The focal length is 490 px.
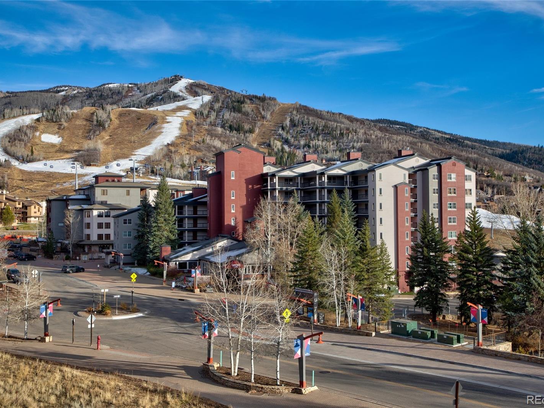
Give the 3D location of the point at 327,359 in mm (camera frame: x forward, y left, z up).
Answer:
(26522, -3029, -8533)

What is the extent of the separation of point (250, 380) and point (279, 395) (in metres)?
1.98

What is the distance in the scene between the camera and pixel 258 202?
71.4 metres

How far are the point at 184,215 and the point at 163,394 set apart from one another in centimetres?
5657

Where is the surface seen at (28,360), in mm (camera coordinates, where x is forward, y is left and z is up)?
(25527, 12638, -8172)

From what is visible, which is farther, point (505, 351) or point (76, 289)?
point (76, 289)

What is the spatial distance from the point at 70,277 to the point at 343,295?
39.8 meters

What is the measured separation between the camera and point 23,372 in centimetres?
2248

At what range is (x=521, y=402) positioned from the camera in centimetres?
1910

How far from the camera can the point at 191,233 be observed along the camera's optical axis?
7590 cm

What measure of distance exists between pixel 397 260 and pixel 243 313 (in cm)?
4401

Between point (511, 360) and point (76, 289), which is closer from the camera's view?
point (511, 360)

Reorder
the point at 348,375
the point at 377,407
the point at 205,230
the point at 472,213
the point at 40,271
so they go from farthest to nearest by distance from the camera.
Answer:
the point at 205,230 → the point at 40,271 → the point at 472,213 → the point at 348,375 → the point at 377,407

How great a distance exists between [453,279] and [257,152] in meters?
37.8

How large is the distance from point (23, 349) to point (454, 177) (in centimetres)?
5745

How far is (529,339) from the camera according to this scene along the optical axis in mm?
34567

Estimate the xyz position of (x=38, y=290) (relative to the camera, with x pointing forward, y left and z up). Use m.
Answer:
(37.08, 17.64, -6.56)

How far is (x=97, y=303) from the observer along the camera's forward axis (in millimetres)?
45243

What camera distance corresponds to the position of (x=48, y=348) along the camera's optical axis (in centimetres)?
2942

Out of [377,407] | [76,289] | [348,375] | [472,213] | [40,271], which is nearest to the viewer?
[377,407]

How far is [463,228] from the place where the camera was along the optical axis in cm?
6883

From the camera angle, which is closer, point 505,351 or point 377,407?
point 377,407

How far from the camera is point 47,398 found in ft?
63.0
